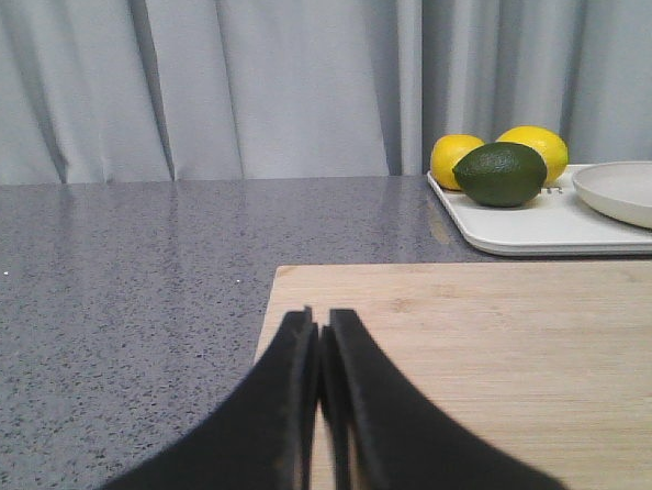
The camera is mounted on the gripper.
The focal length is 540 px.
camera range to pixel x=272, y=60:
0.639 m.
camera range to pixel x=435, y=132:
0.704 m.
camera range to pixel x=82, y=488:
0.219 m.
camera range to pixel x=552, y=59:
0.662 m.
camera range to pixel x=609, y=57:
0.670 m.
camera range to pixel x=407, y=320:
0.308 m.
